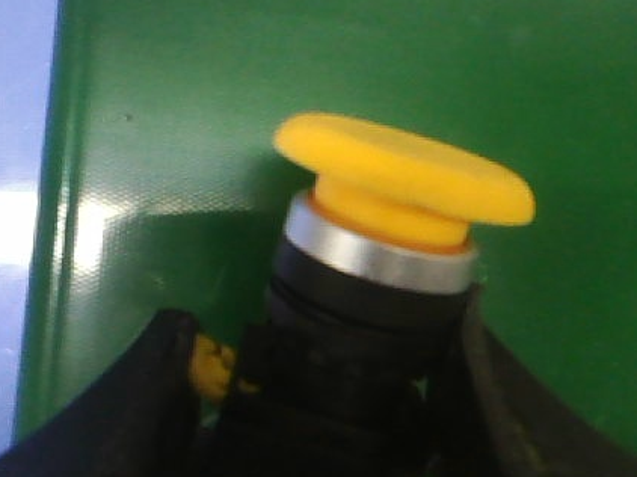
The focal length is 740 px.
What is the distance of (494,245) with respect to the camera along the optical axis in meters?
0.178

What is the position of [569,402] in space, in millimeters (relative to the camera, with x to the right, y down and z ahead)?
(60, 39, 179)

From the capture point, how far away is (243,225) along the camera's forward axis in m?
0.169

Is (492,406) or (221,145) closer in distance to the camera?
(492,406)

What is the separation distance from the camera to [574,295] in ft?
0.590

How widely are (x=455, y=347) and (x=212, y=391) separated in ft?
0.125

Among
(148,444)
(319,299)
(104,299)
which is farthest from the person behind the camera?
(104,299)

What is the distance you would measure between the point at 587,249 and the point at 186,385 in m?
0.111

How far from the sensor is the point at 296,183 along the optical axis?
17.1cm

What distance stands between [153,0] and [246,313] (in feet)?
0.244

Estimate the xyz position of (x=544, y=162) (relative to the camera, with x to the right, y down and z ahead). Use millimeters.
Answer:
(55, -19, 179)

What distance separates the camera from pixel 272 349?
0.113 metres

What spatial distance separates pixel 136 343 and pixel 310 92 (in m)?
0.083

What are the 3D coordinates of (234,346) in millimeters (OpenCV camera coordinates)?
(-19, 24, 168)

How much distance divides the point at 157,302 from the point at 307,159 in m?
0.070

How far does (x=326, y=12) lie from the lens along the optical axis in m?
0.172

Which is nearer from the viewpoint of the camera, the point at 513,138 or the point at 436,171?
the point at 436,171

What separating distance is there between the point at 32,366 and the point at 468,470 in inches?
4.09

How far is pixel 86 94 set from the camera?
0.540 ft

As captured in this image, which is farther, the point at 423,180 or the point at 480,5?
the point at 480,5

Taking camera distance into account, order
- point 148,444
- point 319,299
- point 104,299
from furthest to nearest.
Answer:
point 104,299, point 319,299, point 148,444

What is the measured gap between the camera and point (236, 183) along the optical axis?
0.169 m

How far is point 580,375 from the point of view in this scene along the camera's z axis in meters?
0.179
